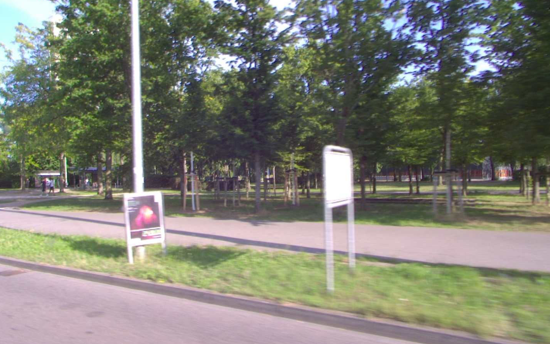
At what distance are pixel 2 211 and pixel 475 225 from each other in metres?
18.3

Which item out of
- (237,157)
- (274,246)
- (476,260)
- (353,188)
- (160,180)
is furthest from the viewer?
(160,180)

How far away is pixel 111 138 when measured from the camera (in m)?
17.0

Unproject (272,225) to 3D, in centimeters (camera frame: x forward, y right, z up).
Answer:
(1016, -8, -137)

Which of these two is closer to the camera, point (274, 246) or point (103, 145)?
point (274, 246)

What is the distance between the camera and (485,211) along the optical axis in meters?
13.5

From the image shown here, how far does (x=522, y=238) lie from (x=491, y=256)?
199cm

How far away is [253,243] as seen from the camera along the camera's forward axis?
7.69 metres

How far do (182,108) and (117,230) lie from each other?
825cm

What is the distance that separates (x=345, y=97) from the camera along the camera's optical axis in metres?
10.9

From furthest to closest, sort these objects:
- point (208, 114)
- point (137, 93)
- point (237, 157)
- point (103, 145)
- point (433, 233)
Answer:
point (208, 114) > point (103, 145) > point (237, 157) > point (433, 233) > point (137, 93)

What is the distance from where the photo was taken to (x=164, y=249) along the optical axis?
21.9 feet

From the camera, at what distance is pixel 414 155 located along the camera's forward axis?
24.1 m

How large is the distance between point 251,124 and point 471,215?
7.53m

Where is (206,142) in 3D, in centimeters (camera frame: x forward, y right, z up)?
(1839, -336, 140)

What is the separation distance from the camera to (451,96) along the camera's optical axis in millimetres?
10748

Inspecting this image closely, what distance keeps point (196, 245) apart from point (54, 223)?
7.20m

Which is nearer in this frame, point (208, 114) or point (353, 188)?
point (353, 188)

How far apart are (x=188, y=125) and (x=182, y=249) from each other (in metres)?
8.16

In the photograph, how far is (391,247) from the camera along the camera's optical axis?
7150 mm

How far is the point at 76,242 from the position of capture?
26.7ft

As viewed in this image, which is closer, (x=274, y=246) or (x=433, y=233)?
(x=274, y=246)

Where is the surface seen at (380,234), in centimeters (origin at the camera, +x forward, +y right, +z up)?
(850, 228, -132)
